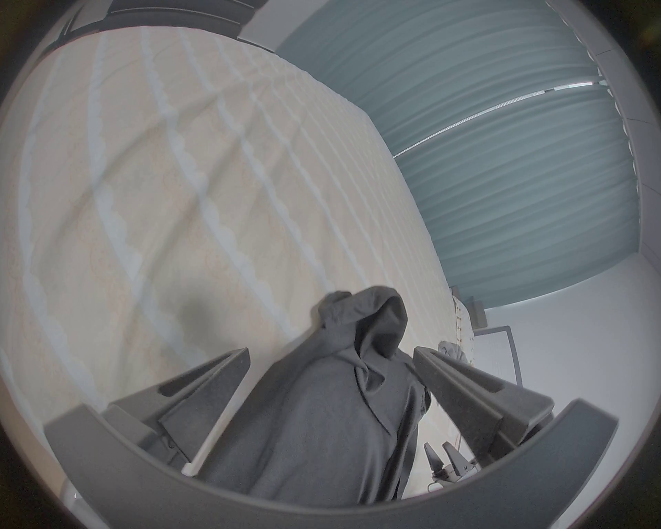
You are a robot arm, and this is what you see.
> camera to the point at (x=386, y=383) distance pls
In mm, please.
about 241 millimeters
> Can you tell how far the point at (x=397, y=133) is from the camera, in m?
about 1.11 meters
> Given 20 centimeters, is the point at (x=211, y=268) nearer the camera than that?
yes
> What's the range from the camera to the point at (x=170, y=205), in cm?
about 10 centimeters
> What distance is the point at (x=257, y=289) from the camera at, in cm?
about 14 centimeters
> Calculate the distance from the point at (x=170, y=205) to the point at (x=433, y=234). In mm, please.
about 1626 millimeters
